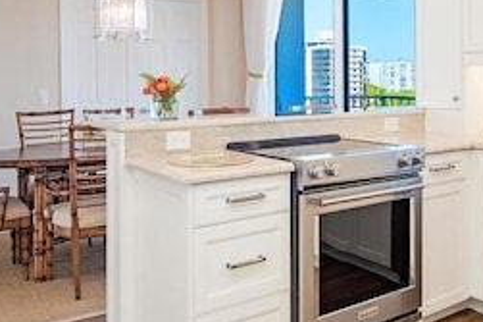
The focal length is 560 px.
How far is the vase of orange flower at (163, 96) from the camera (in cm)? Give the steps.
Edges: (163, 73), (163, 119)
Physical size ≈ 25.9 cm
Apparent size = 119 − 73 = 46 px
Depth = focal length × physical size ÷ apparent size = 560 × 25.9 ÷ 46 = 315.3 cm
